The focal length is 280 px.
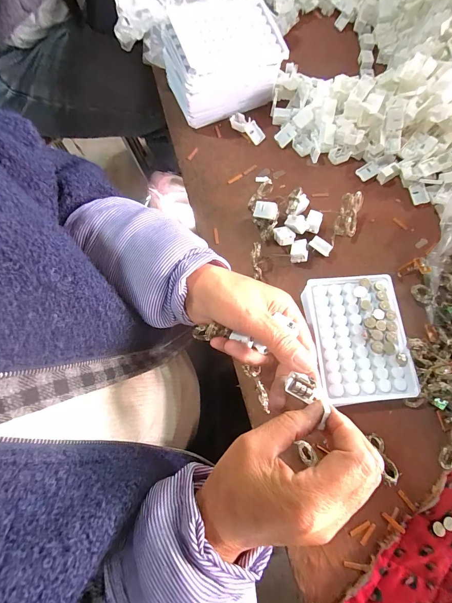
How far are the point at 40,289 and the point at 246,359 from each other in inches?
6.38

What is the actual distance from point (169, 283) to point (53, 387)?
0.384ft

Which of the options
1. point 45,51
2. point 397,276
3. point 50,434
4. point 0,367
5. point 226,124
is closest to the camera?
point 0,367

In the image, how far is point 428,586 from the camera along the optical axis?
0.805 feet

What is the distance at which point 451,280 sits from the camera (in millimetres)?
323

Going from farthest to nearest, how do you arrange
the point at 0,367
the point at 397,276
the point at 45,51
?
the point at 45,51, the point at 397,276, the point at 0,367

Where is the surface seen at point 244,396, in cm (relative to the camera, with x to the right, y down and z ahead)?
(2.2, 10.7, 31.5)

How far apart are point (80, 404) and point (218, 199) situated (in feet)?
0.937

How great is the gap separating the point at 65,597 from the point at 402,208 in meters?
0.487

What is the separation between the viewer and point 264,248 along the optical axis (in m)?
0.361

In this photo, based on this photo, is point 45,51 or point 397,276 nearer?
point 397,276

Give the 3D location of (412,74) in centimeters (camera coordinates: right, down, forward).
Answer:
(23.6, -28.5, 35.3)

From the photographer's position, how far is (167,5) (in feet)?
1.220

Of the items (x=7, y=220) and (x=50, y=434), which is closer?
(x=7, y=220)

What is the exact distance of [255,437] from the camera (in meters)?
0.200

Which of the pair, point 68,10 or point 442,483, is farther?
point 68,10

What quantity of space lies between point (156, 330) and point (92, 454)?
0.402 ft

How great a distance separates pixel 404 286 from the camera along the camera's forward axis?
34.1cm

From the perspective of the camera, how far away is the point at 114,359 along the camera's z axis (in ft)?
0.878

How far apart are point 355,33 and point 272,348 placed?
54.8cm

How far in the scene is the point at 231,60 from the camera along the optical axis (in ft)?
1.184

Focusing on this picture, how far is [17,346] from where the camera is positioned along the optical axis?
0.611ft

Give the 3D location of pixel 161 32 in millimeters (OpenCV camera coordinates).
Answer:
(-83, -353, 385)
